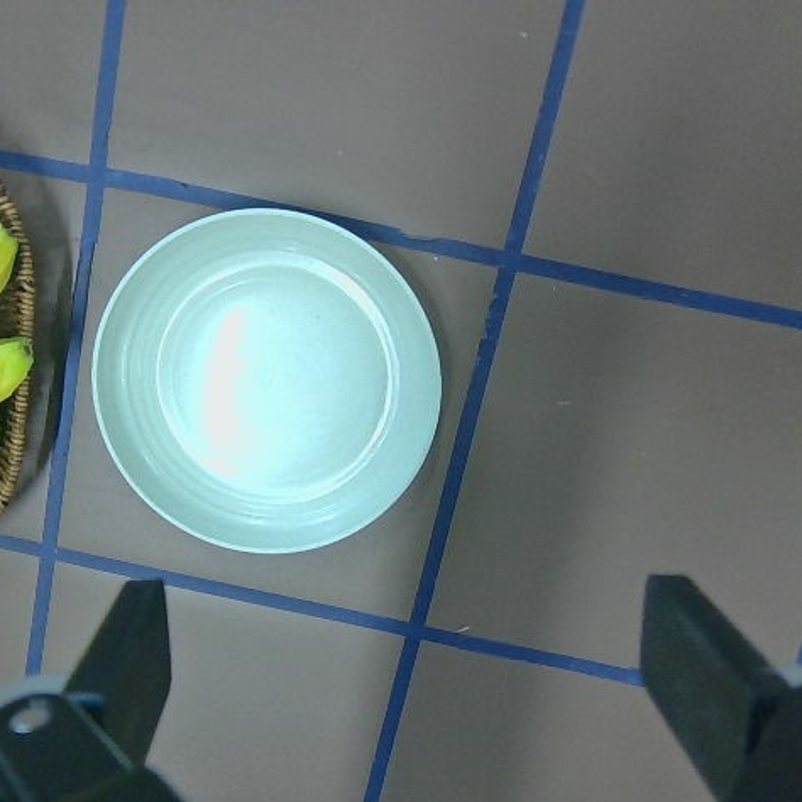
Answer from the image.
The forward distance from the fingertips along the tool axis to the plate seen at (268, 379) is 30.4 centimeters.
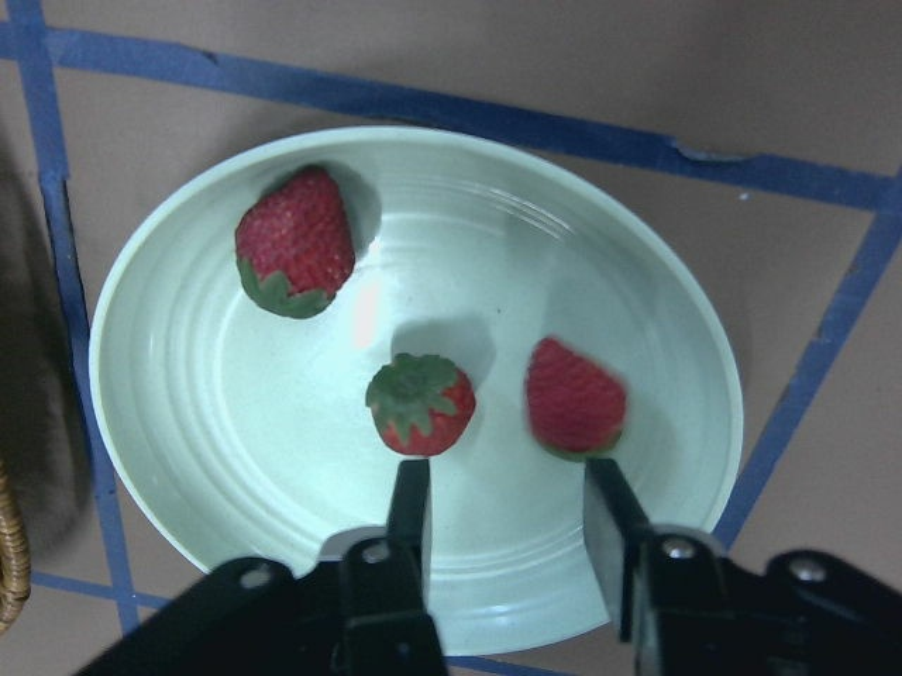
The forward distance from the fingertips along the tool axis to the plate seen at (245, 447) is 6.5 centimeters.
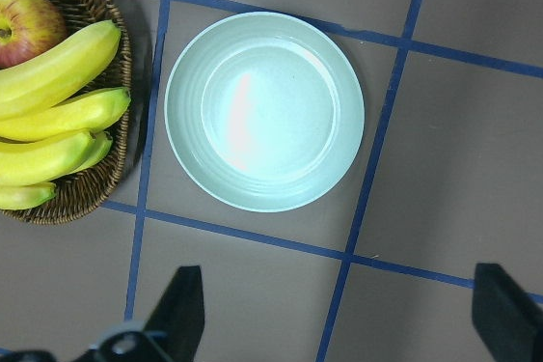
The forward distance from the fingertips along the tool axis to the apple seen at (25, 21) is 25.2 centimeters.
